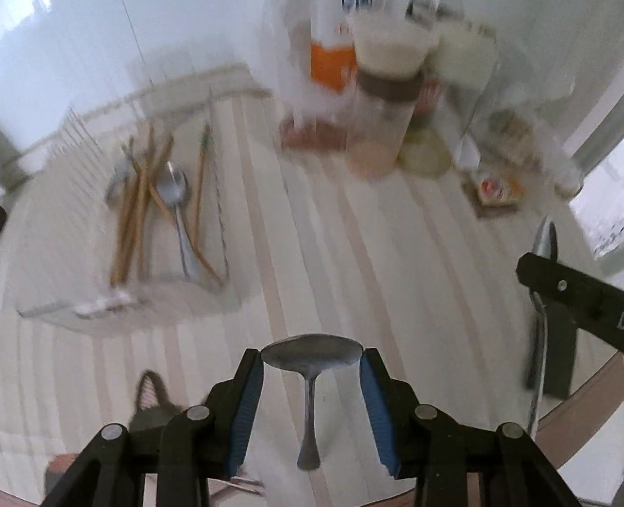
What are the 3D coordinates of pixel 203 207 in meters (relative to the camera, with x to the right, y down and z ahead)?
(-0.115, -0.050, 0.300)

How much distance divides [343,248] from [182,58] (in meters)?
0.322

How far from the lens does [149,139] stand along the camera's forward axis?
34.5cm

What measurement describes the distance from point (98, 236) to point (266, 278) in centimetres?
21.1

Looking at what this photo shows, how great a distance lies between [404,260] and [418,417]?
23.3 centimetres

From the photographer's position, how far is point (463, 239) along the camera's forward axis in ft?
1.003

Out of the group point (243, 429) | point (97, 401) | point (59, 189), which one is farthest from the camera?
point (59, 189)

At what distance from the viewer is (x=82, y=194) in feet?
1.014

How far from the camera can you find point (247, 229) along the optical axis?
29.4cm

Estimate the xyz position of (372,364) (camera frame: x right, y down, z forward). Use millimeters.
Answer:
(22, 40, 102)

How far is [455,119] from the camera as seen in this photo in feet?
1.052

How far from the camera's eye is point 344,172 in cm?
33.2

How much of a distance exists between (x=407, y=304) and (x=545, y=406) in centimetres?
20.9

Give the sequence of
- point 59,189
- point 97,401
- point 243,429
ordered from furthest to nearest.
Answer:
point 59,189
point 97,401
point 243,429

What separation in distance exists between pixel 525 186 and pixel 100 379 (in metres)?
0.554

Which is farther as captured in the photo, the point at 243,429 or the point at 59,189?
the point at 59,189

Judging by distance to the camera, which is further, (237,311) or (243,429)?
(237,311)

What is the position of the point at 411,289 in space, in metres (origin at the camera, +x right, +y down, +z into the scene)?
(0.097, 0.034, 0.279)

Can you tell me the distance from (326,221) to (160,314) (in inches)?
7.36

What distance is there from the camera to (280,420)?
0.216 metres

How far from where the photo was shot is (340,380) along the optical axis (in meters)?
0.238

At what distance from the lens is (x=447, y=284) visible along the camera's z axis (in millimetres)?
282

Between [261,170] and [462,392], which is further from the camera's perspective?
[261,170]
